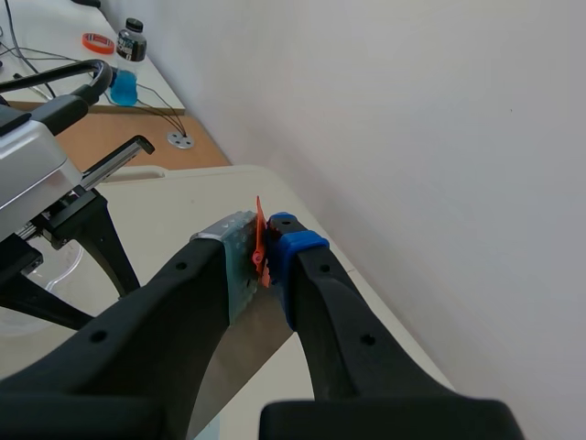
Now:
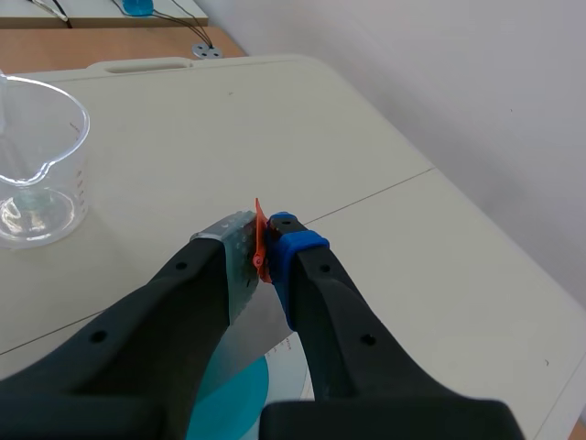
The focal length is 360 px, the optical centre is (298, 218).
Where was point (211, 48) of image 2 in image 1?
[185, 136]
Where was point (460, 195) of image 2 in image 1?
[374, 293]
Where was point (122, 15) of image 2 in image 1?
[108, 103]
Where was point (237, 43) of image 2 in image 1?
[209, 133]
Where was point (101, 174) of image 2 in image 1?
[83, 272]
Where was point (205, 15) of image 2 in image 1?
[182, 106]
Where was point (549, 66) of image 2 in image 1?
[444, 196]
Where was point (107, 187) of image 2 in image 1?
[87, 283]
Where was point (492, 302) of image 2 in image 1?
hidden
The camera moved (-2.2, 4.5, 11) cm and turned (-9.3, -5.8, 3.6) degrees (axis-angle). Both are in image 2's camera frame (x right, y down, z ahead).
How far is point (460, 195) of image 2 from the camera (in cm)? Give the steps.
In image 1: (374, 293)
Lens distortion: small
Corrected for the turn = (374, 293) rotated by (9.3, 5.8, -3.6) degrees = (414, 229)
Parallax in x = 414 − 460 = -46 px
Pixels from centre = 414 − 298 = 116 px
Depth = (focal length × move right − pixels from centre × move ahead) / parallax = (360 × (-2.2) − 116 × 11) / (-46) = (-792 − 1276) / (-46) = -2068 / (-46) = 45.0 cm
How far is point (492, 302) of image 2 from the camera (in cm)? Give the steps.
In image 1: hidden, so can't triangulate
Estimated depth ≈ 35.4 cm
